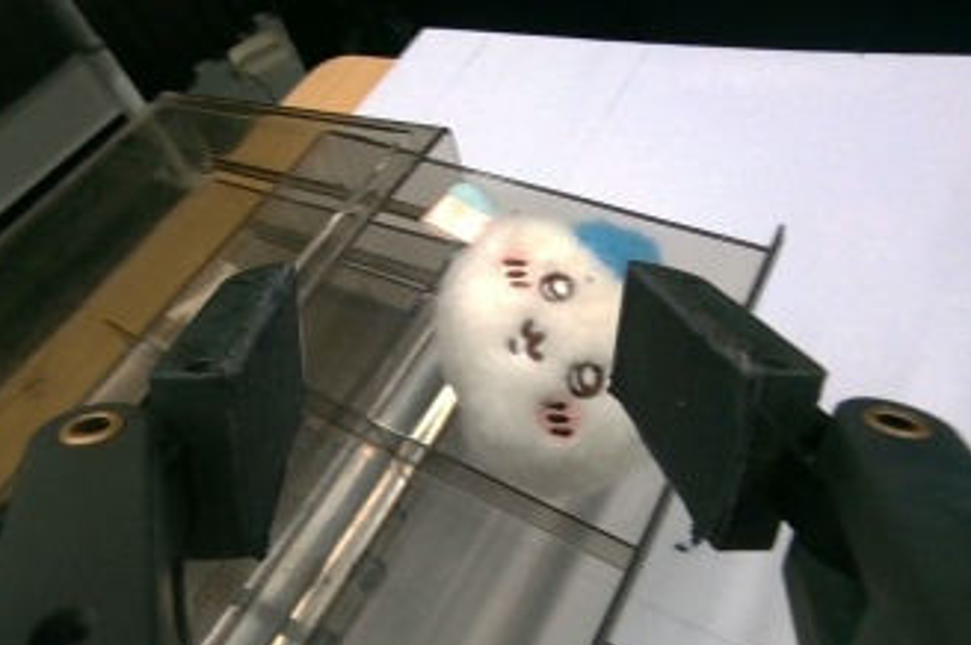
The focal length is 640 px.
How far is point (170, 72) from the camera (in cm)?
158.1
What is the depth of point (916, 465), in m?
0.066
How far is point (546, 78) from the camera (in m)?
0.357
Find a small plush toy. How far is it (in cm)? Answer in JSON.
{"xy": [534, 279], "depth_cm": 13.8}
